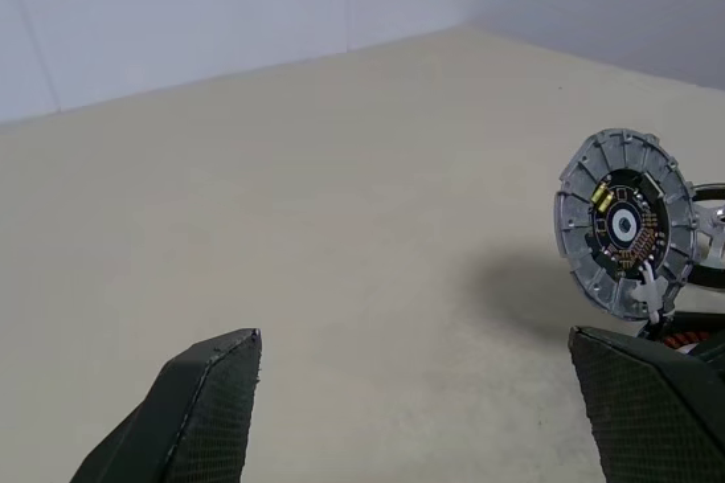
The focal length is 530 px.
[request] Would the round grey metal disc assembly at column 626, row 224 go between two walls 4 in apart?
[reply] Yes.
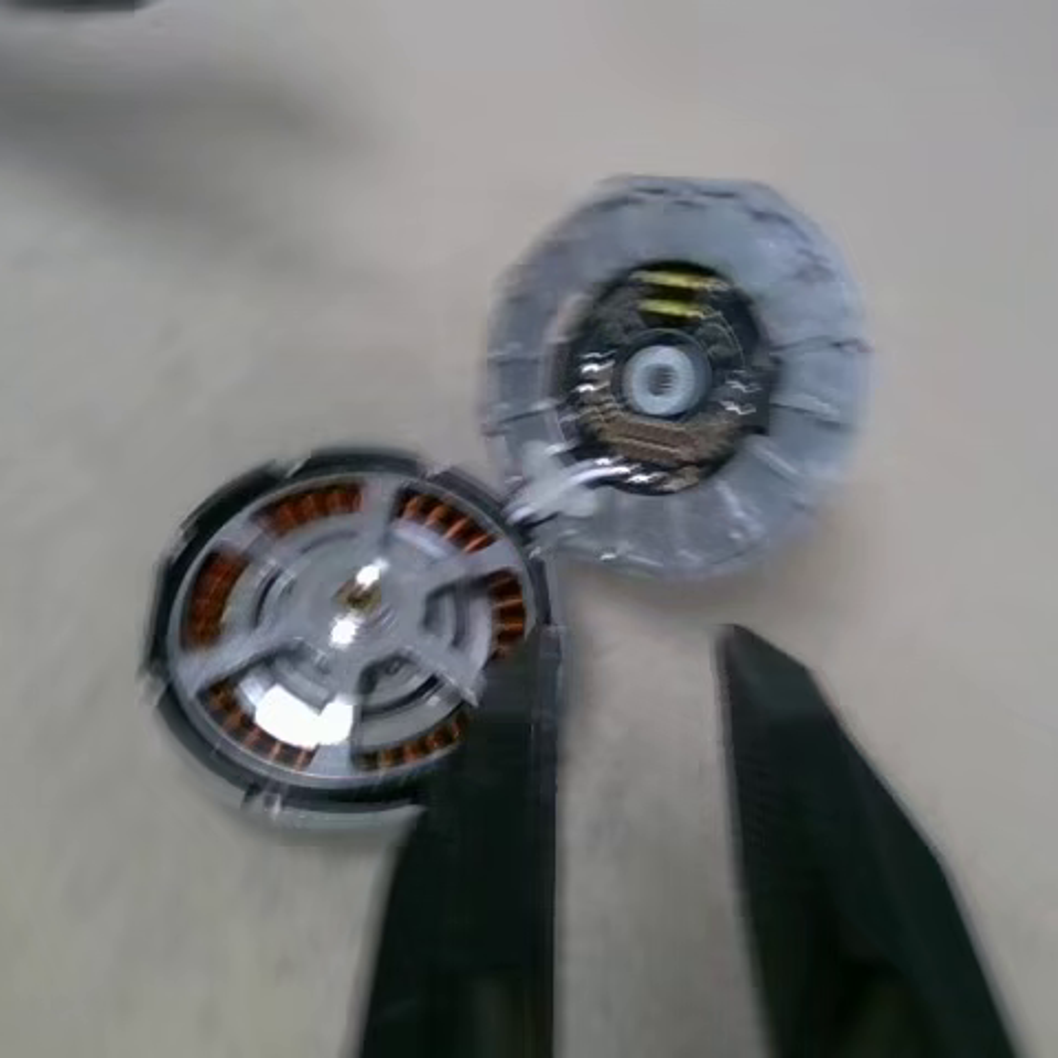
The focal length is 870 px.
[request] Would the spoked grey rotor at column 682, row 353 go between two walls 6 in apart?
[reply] Yes.
